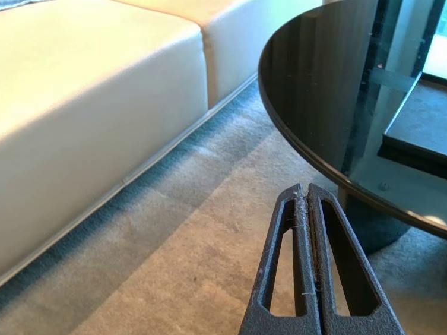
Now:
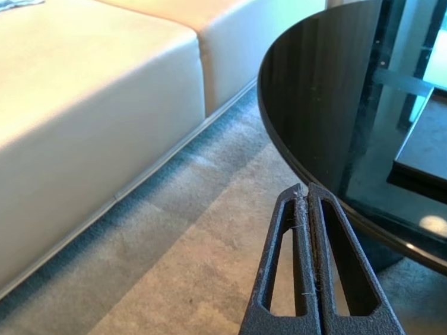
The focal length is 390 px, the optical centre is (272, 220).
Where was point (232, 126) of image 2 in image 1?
[233, 120]
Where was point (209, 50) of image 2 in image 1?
[212, 44]
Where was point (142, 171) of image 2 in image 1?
[148, 157]
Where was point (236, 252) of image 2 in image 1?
[238, 234]
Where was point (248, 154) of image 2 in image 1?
[249, 145]
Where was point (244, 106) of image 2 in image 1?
[244, 101]
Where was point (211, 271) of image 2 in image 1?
[214, 251]
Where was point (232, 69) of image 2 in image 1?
[234, 63]
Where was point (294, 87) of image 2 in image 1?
[292, 72]
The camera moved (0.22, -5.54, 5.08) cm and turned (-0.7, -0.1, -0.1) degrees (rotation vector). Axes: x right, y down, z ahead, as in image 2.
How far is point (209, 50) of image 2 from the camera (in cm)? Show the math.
In image 1: (212, 44)
Lens distortion: small
Corrected for the turn = (212, 44) rotated by (0.7, 0.1, 0.1) degrees = (213, 38)
Disparity in y = 38 − 50 = -12 px
Pixels from centre = 38 − 220 = -182 px
Depth = (focal length × move down − pixels from centre × move ahead) / disparity = (390 × (-5.54) − (-182) × 5.08) / (-12) = (-2160.6 − (-924.56)) / (-12) = -1236.04 / (-12) = 103.0 cm
